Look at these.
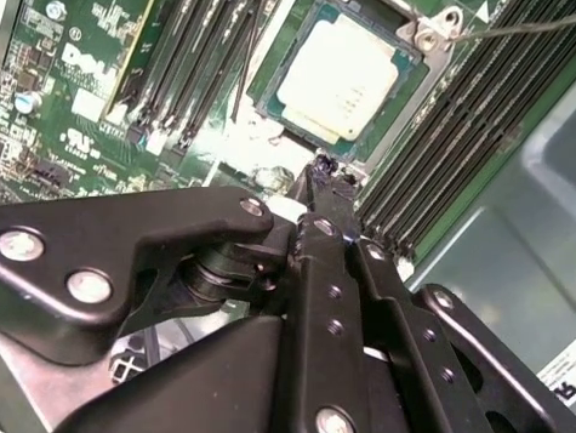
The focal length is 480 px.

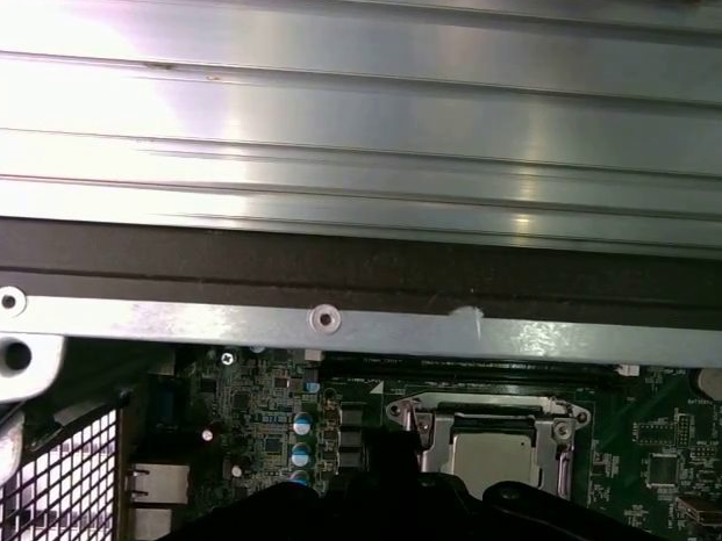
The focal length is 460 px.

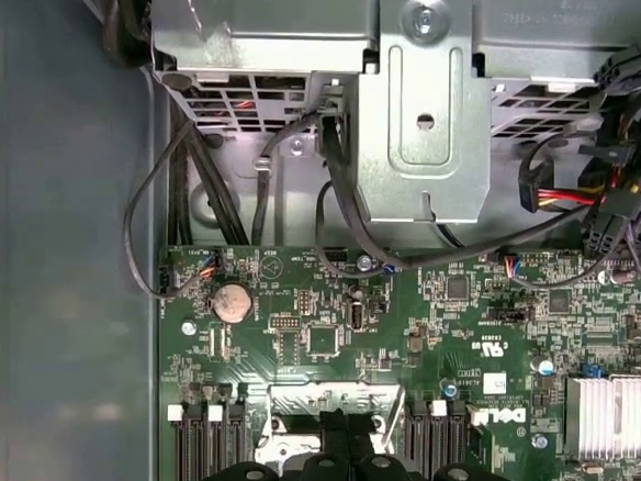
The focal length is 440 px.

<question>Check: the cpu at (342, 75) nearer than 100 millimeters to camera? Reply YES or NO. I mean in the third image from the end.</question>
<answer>NO.</answer>
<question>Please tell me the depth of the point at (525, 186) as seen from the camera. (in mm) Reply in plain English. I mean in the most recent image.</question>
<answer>Its depth is about 203 millimeters.</answer>
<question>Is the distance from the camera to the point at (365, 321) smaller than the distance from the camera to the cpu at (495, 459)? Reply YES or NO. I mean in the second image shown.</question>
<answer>YES.</answer>
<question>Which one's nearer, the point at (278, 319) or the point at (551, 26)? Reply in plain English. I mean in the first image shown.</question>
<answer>It's the point at (278, 319).</answer>
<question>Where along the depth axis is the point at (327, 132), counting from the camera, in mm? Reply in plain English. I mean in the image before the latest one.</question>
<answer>About 243 millimeters.</answer>
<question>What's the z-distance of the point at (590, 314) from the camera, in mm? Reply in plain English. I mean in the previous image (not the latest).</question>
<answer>It's roughly 76 millimeters from the lens.</answer>
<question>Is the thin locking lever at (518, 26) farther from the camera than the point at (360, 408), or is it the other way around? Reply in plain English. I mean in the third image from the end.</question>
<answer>The thin locking lever at (518, 26) is deeper.</answer>
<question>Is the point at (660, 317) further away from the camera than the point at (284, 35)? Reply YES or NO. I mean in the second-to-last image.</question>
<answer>NO.</answer>
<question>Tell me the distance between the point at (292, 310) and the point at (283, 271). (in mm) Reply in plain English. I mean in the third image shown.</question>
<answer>Looks like 21 millimeters.</answer>
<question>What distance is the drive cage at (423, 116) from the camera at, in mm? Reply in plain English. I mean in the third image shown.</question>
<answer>157 millimeters or so.</answer>
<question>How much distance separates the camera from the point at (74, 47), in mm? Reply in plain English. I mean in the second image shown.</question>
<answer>Somewhere near 227 millimeters.</answer>
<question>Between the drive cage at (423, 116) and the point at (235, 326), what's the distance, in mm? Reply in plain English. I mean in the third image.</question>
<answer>The distance is about 144 millimeters.</answer>
